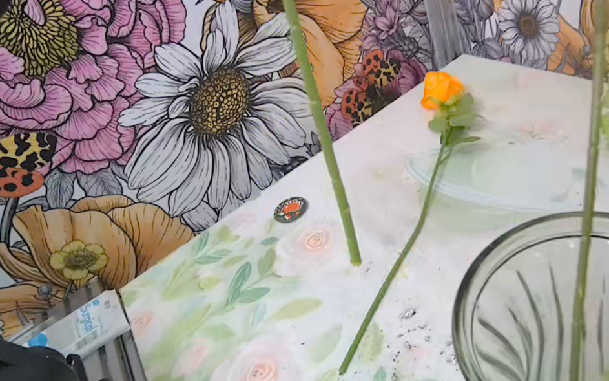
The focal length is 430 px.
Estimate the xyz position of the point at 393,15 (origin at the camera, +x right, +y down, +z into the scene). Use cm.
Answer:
(17.1, -30.6, 81.0)

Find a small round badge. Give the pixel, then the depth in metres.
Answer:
[290,209], 0.664 metres

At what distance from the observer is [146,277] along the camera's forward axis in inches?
26.99

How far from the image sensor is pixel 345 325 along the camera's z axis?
46.0 centimetres

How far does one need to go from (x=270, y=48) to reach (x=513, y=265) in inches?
24.51

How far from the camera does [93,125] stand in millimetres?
670

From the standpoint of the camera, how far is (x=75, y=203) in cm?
69.5

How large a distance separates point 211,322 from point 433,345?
278mm

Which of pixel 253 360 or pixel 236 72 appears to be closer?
pixel 253 360

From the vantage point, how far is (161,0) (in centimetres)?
65.3

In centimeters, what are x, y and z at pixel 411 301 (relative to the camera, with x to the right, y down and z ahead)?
(11.4, 11.0, 44.2)

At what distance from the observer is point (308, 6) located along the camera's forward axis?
73.5 cm

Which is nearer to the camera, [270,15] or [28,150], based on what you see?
[28,150]

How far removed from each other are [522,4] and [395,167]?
1.150 feet

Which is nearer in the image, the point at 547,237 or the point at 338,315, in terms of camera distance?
the point at 547,237

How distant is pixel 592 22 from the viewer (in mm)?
573

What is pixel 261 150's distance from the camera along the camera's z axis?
782 millimetres

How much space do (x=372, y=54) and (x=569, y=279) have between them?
700 millimetres

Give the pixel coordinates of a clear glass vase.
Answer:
[466,331]
